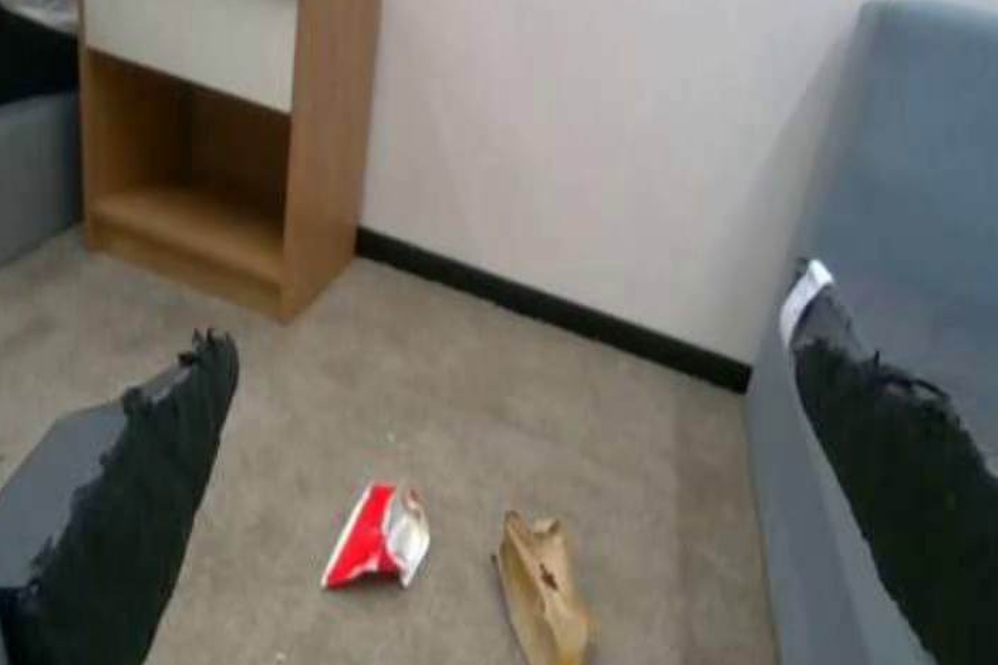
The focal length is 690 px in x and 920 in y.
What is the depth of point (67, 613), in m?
0.073
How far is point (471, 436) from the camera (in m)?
1.062
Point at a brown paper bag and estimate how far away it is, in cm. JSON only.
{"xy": [546, 606], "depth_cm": 76.0}
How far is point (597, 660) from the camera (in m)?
0.789
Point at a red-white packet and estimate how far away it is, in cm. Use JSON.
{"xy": [378, 537], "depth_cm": 82.6}
